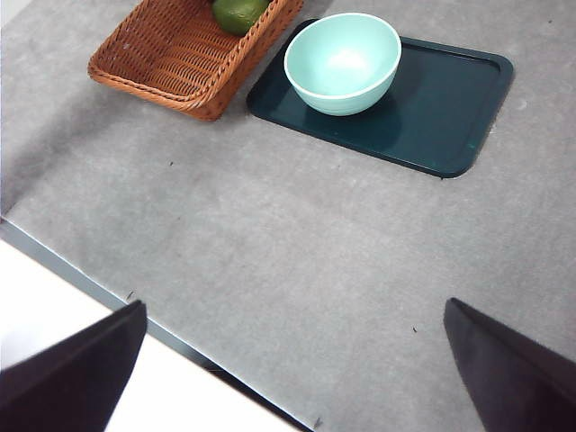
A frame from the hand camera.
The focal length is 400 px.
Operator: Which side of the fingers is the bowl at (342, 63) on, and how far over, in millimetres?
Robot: Estimate: 54 millimetres to the right.
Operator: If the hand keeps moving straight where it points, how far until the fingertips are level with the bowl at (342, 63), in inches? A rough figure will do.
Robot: 15 inches more.
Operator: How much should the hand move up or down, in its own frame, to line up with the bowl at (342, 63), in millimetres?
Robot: It's 65 millimetres up in the gripper's frame.
